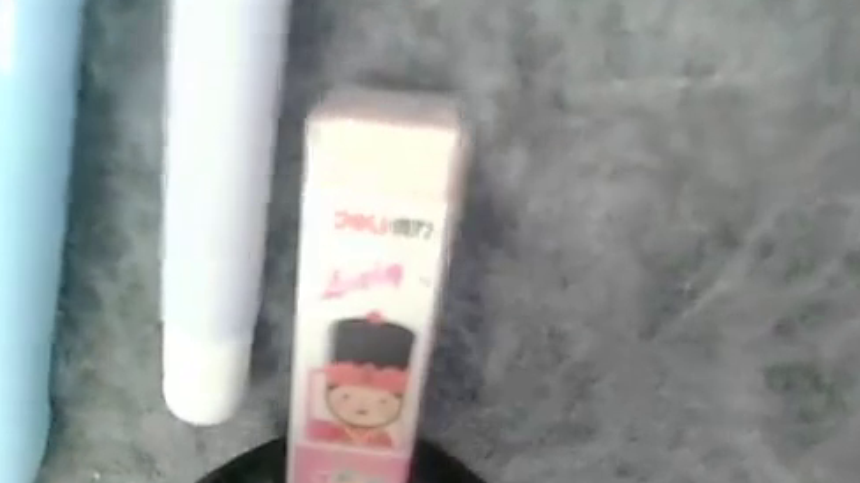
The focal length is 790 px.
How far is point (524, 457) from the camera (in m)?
0.117
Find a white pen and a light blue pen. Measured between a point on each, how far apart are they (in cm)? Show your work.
White pen: at (222, 133), depth: about 8.4 cm
Light blue pen: at (20, 185), depth: about 9.3 cm
Offset across the image: about 2.6 cm
Depth offset = 9.3 - 8.4 = 0.9 cm
Total distance = sqrt(offset across the image^2 + depth offset^2) = sqrt(2.6^2 + 0.9^2) = 2.8 cm
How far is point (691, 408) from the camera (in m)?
0.111
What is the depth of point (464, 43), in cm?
9.0
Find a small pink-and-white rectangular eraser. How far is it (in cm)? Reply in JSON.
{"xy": [372, 272], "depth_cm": 8.9}
